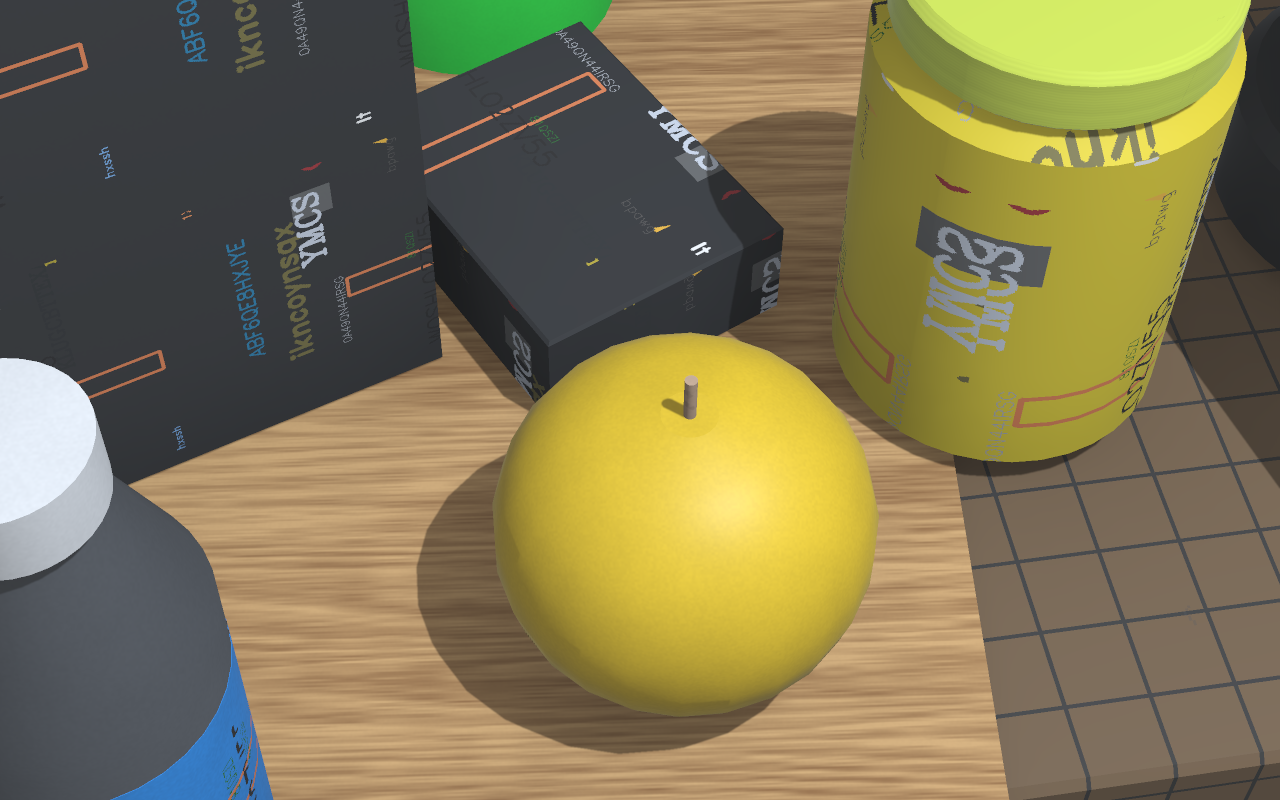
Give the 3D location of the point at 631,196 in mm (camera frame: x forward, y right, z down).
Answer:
(499, -2, -48)

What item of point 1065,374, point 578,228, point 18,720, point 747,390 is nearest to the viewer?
point 18,720

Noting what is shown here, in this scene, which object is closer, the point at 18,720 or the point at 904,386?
the point at 18,720

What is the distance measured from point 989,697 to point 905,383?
0.072 meters

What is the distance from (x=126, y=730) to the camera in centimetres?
32.0

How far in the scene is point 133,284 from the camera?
0.436 metres

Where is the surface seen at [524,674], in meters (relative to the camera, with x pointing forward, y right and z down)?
(0.450, -0.024, 0.058)

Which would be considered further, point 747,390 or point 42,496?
point 747,390

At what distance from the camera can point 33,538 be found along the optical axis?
29.4 cm

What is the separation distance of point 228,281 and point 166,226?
0.024 metres

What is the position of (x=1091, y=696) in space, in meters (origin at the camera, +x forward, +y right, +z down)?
(0.452, 0.096, 0.063)

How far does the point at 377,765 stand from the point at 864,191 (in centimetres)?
15.7

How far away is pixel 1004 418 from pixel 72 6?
0.706 ft

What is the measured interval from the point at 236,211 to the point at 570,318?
0.081 m

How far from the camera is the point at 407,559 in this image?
46.9 centimetres

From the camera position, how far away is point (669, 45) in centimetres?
57.4

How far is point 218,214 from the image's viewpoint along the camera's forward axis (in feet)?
1.423

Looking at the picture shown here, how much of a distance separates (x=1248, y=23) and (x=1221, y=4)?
191 millimetres

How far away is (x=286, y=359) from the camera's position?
47.6 centimetres

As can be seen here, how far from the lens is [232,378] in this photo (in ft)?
1.547

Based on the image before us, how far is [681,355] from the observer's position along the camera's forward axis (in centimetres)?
41.5

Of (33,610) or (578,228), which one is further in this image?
(578,228)

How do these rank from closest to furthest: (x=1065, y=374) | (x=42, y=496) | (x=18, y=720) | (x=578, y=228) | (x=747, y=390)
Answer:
(x=42, y=496)
(x=18, y=720)
(x=747, y=390)
(x=1065, y=374)
(x=578, y=228)
